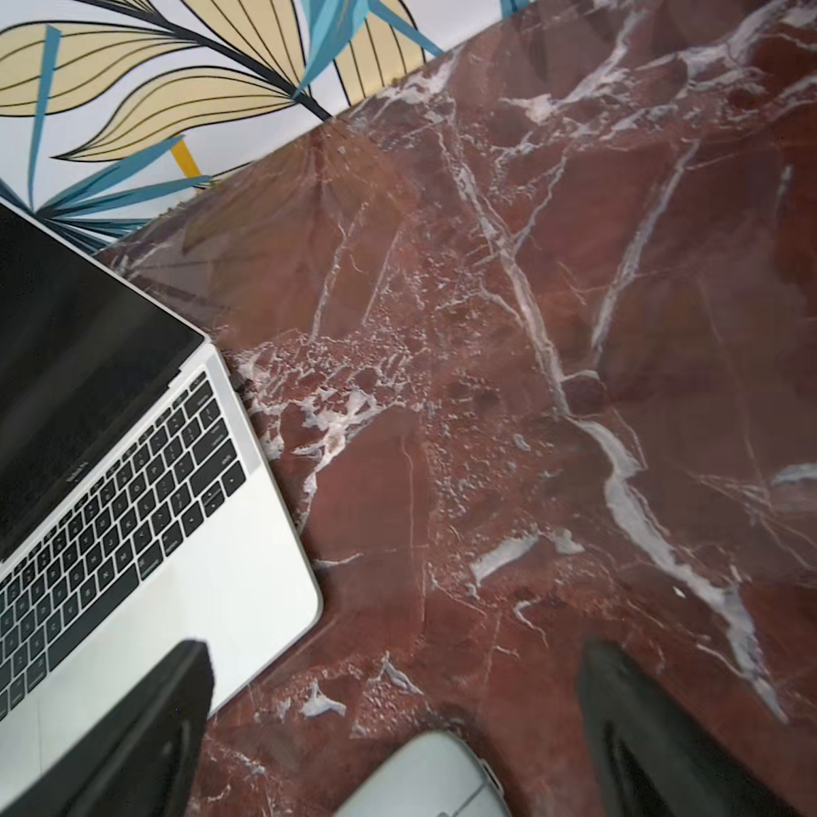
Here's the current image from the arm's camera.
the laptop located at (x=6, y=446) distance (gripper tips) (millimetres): 368
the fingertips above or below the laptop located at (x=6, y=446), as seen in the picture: below
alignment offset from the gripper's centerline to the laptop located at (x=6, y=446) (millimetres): left by 283 / down by 88
